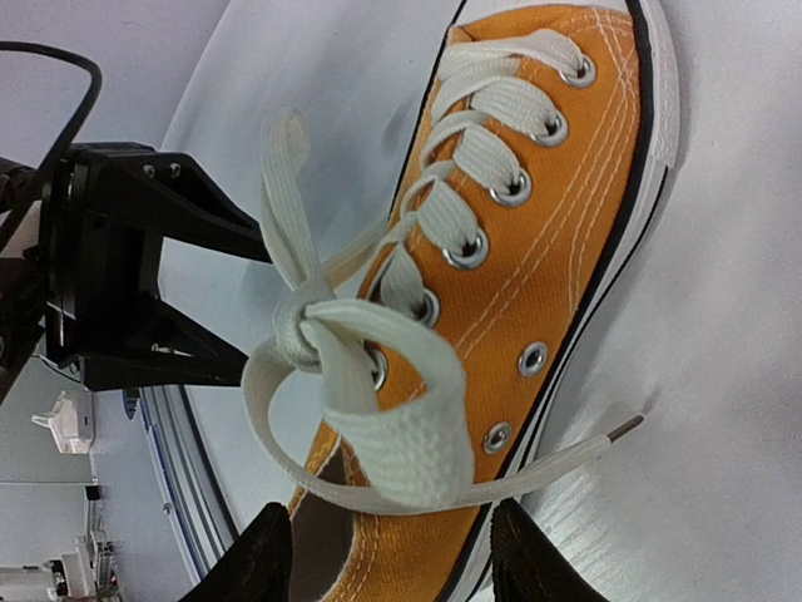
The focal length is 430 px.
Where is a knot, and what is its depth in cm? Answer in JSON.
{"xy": [296, 350], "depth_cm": 8.8}
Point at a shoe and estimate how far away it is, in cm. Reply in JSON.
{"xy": [544, 149], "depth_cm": 8.7}
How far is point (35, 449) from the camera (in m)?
1.16
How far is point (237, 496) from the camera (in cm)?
26.2
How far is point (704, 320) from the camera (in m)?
0.10
